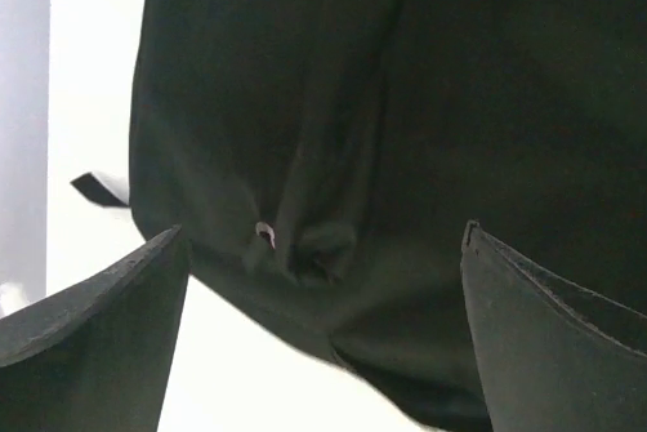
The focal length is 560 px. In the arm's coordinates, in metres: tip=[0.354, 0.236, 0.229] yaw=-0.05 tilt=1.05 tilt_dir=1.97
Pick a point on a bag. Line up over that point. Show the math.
Bag: at (532, 50)
Spot straight below the gripper: (501, 215)
Gap right in the picture ≈ 0.012 m
Gap up in the picture ≈ 0.076 m
Picture right, in the arm's axes = (cos(yaw), sin(yaw)) = (cos(-0.05), sin(-0.05)) = (0.999, -0.050)
Picture up, in the arm's axes = (-sin(yaw), cos(yaw)) = (0.050, 0.999)
Move = gap right * picture right + gap up * picture up = 0.012 * (0.999, -0.050) + 0.076 * (0.050, 0.999) = (0.016, 0.075) m
New position = tip + move = (0.354, 0.236) + (0.016, 0.075) = (0.370, 0.311) m
Length of the move = sqrt(0.016^2 + 0.075^2) = 0.077 m
Lined up before moving (within 0.02 m)? 0.077 >= 0.02, so no
